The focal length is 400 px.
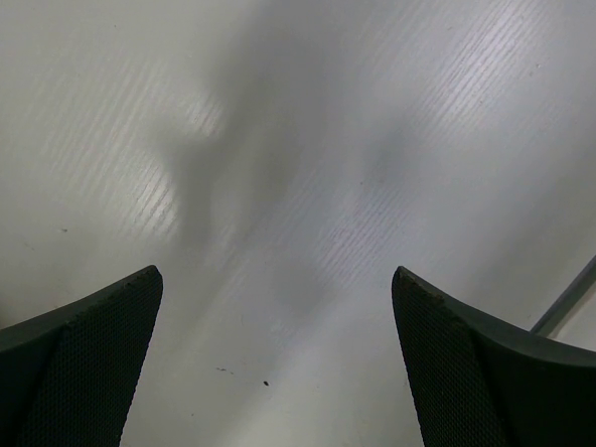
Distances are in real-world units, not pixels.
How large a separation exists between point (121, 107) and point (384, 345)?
214 mm

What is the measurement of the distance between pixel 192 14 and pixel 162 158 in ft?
0.240

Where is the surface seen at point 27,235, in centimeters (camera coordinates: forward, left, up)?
(21.1, 14.8, -0.6)

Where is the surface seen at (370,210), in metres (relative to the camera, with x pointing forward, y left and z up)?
(0.236, -0.043, 0.007)

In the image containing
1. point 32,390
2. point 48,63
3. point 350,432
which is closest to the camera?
point 32,390

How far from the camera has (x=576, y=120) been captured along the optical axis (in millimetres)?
238

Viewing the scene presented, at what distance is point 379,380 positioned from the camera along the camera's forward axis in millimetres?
271

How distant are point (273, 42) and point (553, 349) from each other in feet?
0.601

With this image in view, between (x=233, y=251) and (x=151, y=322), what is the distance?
9.3 cm

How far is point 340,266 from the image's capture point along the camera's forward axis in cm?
24.3

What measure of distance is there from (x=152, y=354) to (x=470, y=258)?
0.210 metres

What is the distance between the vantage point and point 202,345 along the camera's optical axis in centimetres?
24.5

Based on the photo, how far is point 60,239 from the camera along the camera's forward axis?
0.214m

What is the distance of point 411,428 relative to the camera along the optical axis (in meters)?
0.287

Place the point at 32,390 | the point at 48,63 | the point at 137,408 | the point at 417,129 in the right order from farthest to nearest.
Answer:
the point at 137,408, the point at 417,129, the point at 48,63, the point at 32,390

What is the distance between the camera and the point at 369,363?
26.6cm

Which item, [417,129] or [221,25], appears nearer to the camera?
[221,25]

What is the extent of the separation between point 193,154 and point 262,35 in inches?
2.78

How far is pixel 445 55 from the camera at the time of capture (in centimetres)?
21.7

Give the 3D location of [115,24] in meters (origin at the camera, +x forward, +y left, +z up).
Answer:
(0.190, 0.089, 0.097)

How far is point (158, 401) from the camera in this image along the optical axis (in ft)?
0.824

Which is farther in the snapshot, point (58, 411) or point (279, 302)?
point (279, 302)

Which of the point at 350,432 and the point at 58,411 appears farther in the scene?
the point at 350,432
